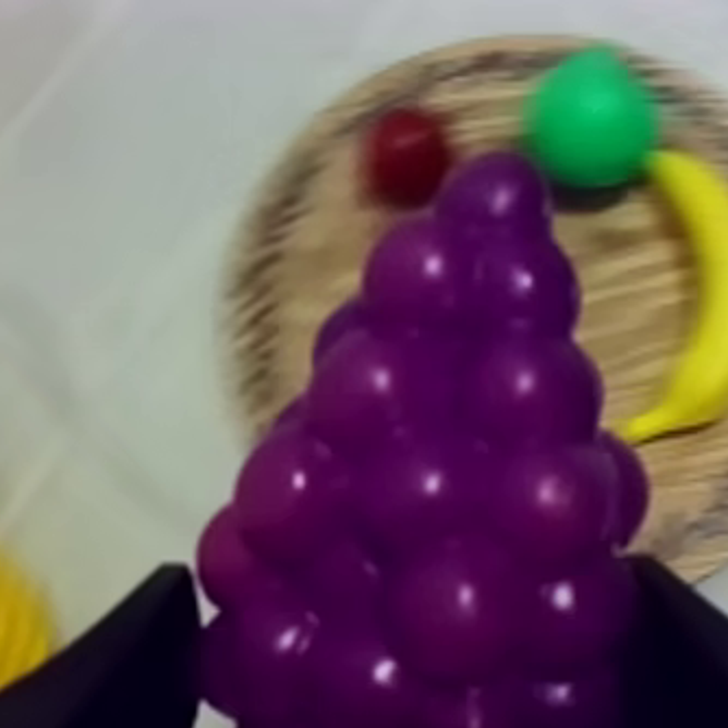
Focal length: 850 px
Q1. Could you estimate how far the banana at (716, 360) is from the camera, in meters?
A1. In camera coordinates, the banana at (716, 360) has a depth of 0.367 m.

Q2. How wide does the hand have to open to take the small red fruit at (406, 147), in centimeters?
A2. The width across the small red fruit at (406, 147) works out to 4.5 cm.

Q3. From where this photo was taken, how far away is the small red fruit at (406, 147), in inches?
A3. From where the picture was taken, the small red fruit at (406, 147) is about 16.4 in away.

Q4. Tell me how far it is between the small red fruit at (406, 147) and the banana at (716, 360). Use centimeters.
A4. The banana at (716, 360) lies at a distance from the small red fruit at (406, 147) of about 18.7 cm.

